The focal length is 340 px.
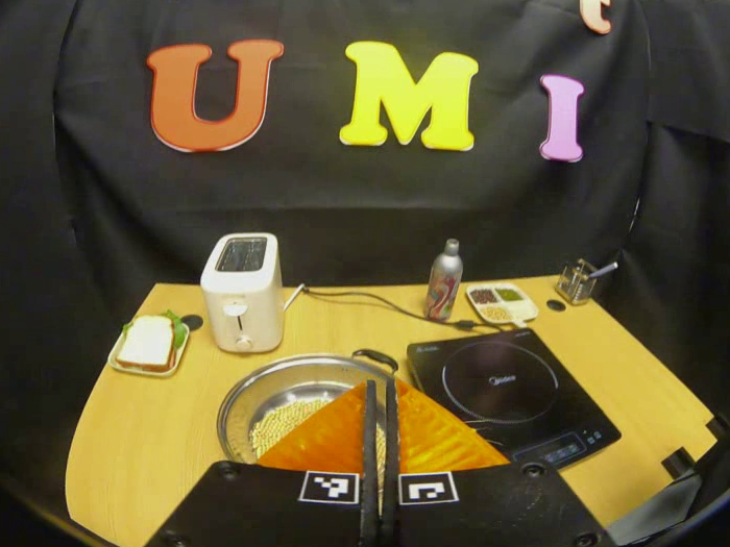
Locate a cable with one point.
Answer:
(374, 297)

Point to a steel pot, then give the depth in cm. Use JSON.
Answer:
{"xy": [278, 388], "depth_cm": 47.4}

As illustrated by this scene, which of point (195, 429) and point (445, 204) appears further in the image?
point (445, 204)

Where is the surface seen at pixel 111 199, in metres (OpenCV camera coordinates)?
(-0.638, -0.184, 0.634)

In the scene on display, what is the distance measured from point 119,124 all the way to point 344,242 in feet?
2.208

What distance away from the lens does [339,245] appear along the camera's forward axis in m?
0.848

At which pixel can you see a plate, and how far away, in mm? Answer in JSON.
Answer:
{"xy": [142, 370], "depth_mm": 469}

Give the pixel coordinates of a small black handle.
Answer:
(374,356)

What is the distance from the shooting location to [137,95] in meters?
0.522

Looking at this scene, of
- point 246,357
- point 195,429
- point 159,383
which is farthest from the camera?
point 246,357

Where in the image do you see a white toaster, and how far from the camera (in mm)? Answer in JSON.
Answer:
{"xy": [242, 291], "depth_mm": 509}

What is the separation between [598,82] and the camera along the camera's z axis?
695mm

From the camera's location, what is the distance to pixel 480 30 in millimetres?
597

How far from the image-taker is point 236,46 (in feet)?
1.729

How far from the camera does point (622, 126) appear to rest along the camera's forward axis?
788 mm

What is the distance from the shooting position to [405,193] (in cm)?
81.2

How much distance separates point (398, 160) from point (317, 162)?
198mm

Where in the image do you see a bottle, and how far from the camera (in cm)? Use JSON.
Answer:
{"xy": [443, 280], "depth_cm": 64.8}

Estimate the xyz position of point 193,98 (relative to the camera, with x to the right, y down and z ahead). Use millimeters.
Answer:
(-392, -423, 571)

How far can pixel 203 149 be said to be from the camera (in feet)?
2.113

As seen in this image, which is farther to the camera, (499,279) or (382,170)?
(499,279)

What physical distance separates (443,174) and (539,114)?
358mm

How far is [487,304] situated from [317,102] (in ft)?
2.129
